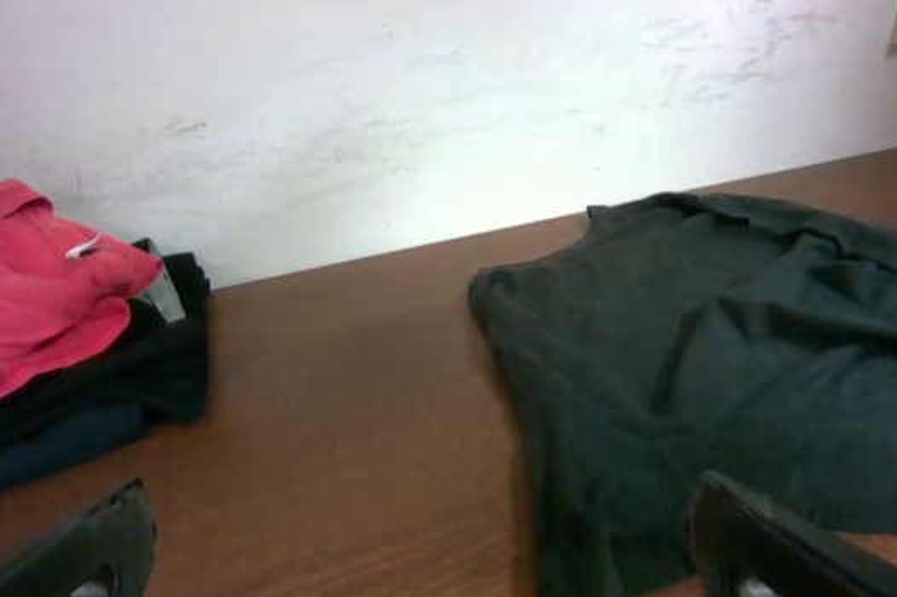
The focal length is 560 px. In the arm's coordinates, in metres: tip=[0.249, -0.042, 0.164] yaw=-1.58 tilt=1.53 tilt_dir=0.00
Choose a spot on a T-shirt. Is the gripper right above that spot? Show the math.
T-shirt: pixel (4, 301)
Spot straight below the gripper: below the image
Offset right in the image ~ -0.294 m
Offset up in the image ~ 0.257 m
Image right, in the arm's axes = (cos(yaw), sin(yaw)) = (cos(-1.58), sin(-1.58)) = (-0.009, -1.000)
Image up, in the arm's axes = (-sin(yaw), cos(yaw)) = (1.000, -0.009)
Move = offset right * image right + offset up * image up = -0.294 * (-0.009, -1.000) + 0.257 * (1.000, -0.009) = (0.260, 0.292) m
New position = tip + move = (0.249, -0.042) + (0.260, 0.292) = (0.509, 0.250) m
Length of the move = sqrt(0.260**2 + 0.292**2) = 0.391 m
Lined up (within 0.02 m)? 0.391 >= 0.02, so no
